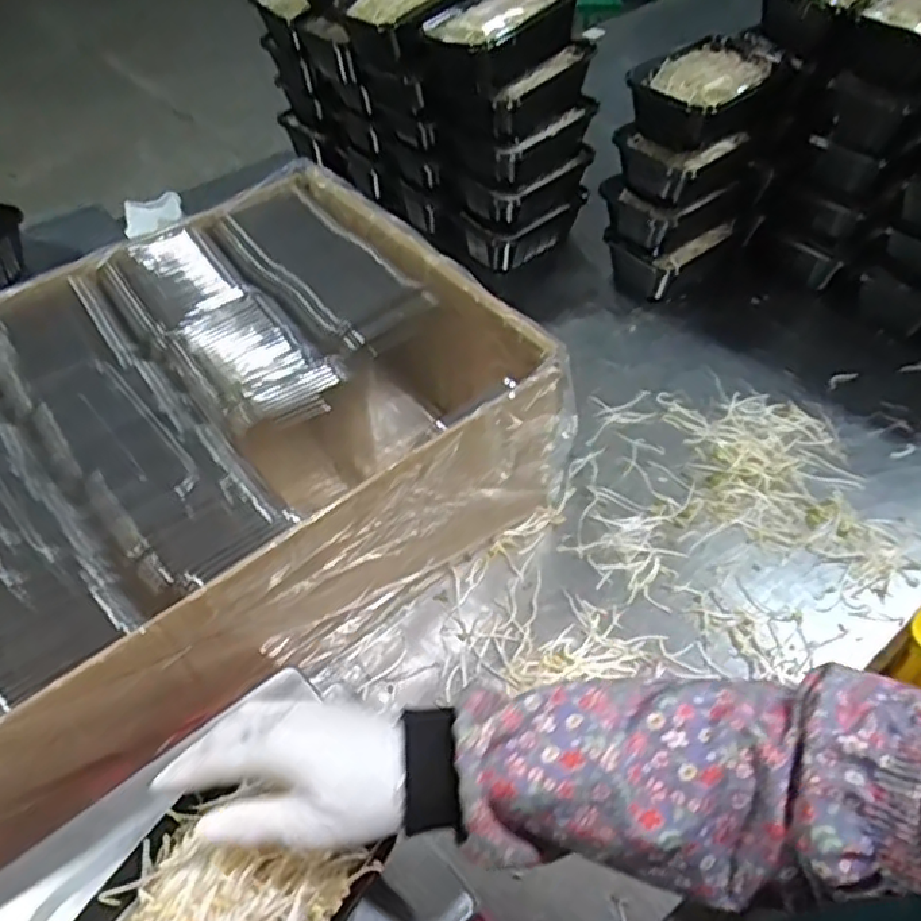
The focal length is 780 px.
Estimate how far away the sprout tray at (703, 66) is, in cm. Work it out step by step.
Endpoints: (635, 124), (786, 68)
Actual size ≈ 18.3 cm
Size in the image = √((786 − 635)² + (124 − 68)²) = 161 px
Depth = focal length × actual size ÷ size in the image = 780 × 18.3 ÷ 161 = 88.7 cm
